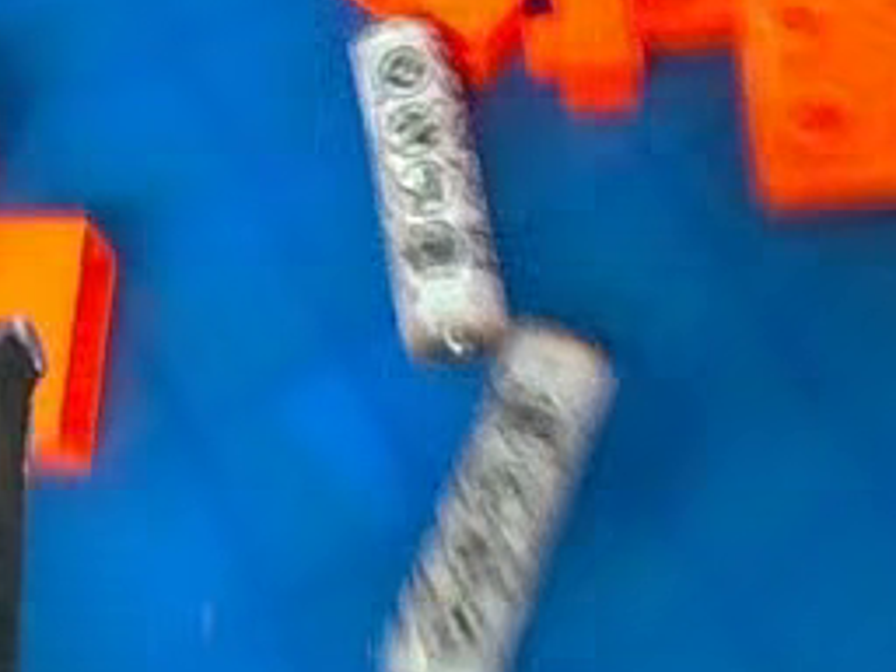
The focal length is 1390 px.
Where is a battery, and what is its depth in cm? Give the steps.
Position in the image: (453, 638)
Opposite edges: (443, 501), (552, 542)
Apparent span = sqrt((552 - 443)^2 + (542 - 501)^2) = 116 px
True span: about 1.4 cm
Depth = focal length * true span / apparent span = 1390 * 1.4 / 116 = 16.8 cm
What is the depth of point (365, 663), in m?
0.17
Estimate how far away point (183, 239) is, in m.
0.19
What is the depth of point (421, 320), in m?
0.17
